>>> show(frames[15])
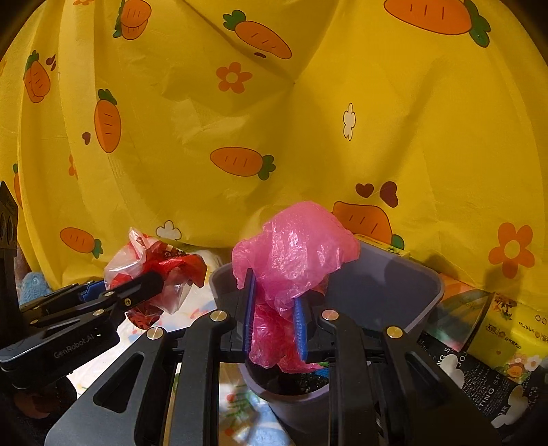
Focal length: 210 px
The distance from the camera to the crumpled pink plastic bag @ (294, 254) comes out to 90 mm.
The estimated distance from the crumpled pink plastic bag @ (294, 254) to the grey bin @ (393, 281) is 235 mm.
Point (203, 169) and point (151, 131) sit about 176 mm from each other.
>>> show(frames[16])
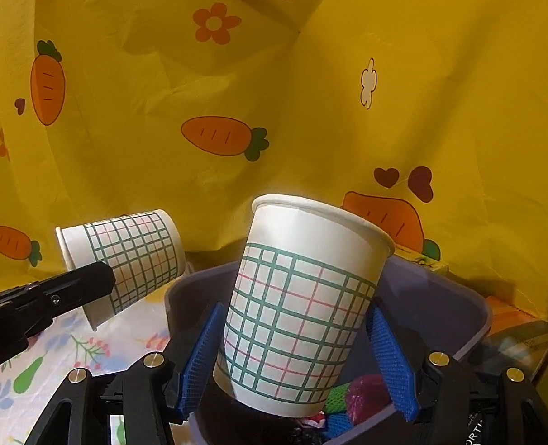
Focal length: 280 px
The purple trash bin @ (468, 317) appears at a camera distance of 183 mm.
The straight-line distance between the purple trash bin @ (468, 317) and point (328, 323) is 179 mm.
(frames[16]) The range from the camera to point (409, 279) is 250 mm.
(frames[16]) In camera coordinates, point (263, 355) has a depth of 89 mm.
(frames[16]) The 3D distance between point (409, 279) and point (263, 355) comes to 213 mm.
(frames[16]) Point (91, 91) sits 399 mm from the camera.
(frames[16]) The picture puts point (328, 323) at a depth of 88 mm.
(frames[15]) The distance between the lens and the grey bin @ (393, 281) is 251 mm.
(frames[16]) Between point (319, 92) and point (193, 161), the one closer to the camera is point (319, 92).
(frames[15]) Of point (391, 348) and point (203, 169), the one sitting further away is point (203, 169).
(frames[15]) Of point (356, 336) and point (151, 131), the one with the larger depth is point (151, 131).
